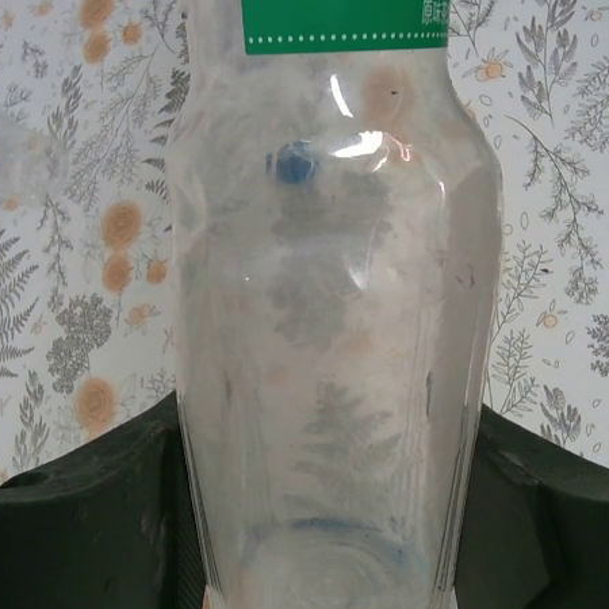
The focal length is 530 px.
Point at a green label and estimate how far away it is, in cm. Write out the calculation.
Pixel: (287, 22)
Opposite edges: (244, 21), (447, 21)
Apparent size = 447 - 244 = 203 px
Actual size: about 2.8 cm
Depth = focal length * actual size / apparent size = 530 * 2.8 / 203 = 7.3 cm
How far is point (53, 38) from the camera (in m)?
0.50
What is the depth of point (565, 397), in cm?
30.8
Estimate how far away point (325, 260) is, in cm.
7.5
